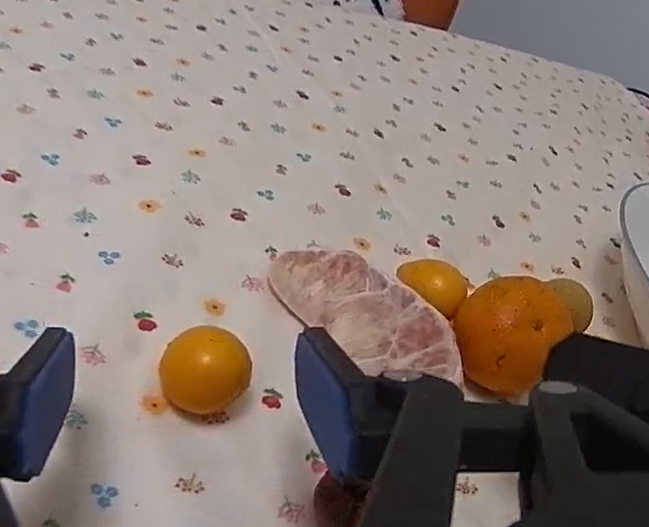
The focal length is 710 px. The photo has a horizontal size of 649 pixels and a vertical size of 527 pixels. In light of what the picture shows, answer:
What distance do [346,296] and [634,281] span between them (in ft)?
0.447

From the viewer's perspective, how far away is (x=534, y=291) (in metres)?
0.242

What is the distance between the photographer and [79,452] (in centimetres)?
17.3

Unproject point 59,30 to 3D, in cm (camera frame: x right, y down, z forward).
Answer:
(-13.6, -12.1, 33.6)

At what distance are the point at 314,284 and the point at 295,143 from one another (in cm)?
11.0

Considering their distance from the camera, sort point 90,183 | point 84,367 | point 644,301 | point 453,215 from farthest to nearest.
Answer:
1. point 453,215
2. point 644,301
3. point 90,183
4. point 84,367

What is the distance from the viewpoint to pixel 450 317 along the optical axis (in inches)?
10.16

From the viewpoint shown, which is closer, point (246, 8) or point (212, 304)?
point (212, 304)

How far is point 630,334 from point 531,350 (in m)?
0.111

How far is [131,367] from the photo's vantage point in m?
0.201

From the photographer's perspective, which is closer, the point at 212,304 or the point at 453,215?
the point at 212,304

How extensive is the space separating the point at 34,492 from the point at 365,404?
9.5 centimetres

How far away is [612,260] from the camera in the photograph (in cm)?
36.5

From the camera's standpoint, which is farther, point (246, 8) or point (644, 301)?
point (246, 8)

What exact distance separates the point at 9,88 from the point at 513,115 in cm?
33.1

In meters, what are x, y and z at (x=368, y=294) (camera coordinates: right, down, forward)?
(0.015, 0.011, 0.241)

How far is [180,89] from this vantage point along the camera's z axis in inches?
13.09

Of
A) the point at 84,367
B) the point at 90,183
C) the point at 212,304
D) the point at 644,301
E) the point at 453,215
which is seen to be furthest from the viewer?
the point at 453,215

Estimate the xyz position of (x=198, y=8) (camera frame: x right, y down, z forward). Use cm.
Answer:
(-7.6, -16.0, 42.1)

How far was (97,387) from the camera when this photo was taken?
0.191 m

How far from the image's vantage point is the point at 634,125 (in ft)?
1.897

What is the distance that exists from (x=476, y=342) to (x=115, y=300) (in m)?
0.121

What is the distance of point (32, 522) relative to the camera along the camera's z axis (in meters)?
0.153
